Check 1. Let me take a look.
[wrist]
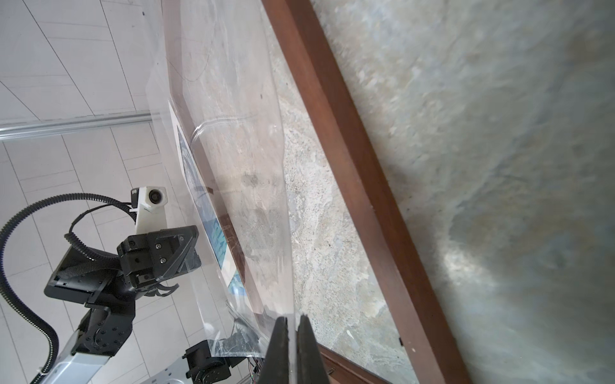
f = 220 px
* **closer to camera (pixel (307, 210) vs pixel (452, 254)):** pixel (452, 254)
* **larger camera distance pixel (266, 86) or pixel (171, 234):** pixel (171, 234)
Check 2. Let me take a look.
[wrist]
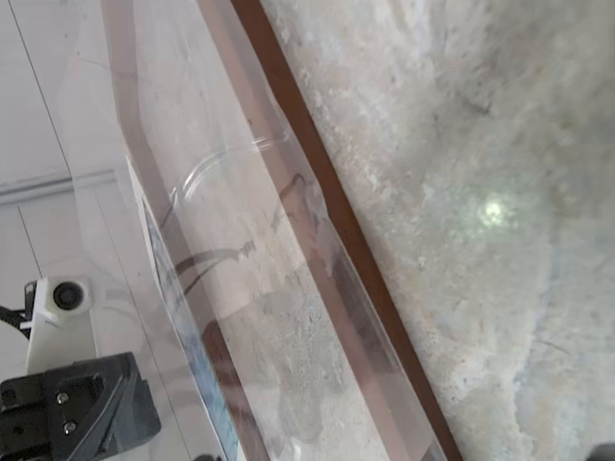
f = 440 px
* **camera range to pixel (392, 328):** 14 cm
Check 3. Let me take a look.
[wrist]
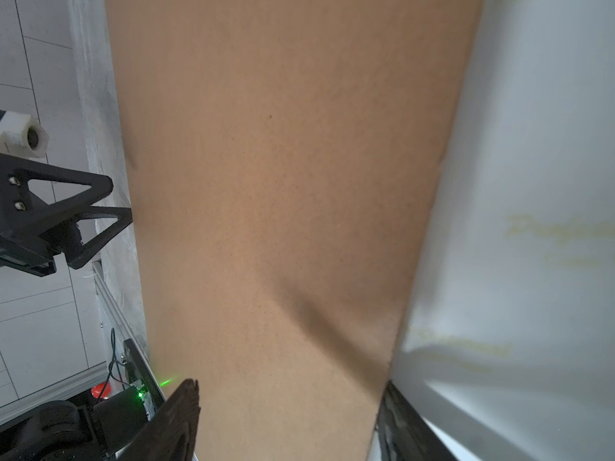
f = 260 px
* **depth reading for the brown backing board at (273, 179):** 11 cm
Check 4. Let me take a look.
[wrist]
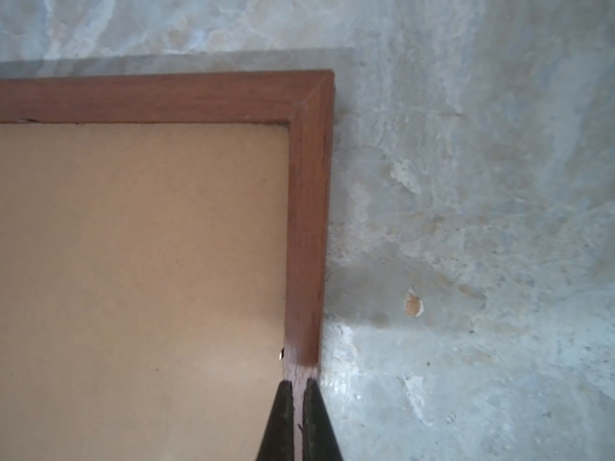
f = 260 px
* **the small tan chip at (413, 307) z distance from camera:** 11 cm
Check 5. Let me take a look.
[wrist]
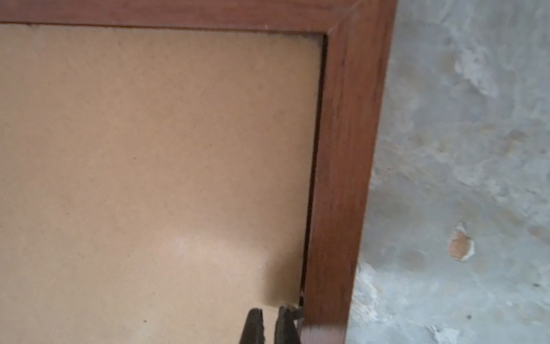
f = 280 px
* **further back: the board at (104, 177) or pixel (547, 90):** the board at (104, 177)
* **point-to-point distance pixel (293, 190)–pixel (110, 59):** 7 cm
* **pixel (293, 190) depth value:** 9 cm
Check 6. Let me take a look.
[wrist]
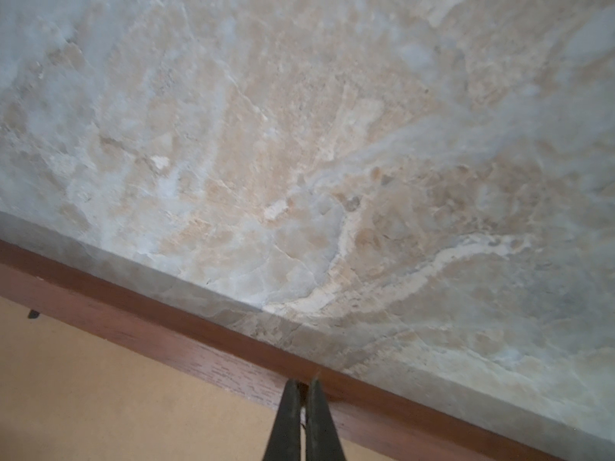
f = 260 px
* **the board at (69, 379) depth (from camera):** 12 cm
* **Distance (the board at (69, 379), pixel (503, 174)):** 21 cm
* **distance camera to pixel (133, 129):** 11 cm
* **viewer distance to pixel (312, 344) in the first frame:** 8 cm
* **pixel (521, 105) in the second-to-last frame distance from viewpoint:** 8 cm
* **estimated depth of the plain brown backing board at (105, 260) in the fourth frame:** 12 cm
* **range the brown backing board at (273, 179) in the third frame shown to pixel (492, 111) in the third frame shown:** 7 cm
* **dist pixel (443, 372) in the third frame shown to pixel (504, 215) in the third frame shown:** 5 cm
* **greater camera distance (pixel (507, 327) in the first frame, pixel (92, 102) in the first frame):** pixel (92, 102) in the first frame
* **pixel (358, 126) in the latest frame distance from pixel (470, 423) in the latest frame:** 12 cm
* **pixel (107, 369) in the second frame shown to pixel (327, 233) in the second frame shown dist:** 30 cm
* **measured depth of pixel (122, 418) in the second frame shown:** 37 cm
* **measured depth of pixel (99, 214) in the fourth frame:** 12 cm
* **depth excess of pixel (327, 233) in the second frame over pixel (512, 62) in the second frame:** 7 cm
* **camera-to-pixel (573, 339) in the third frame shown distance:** 6 cm
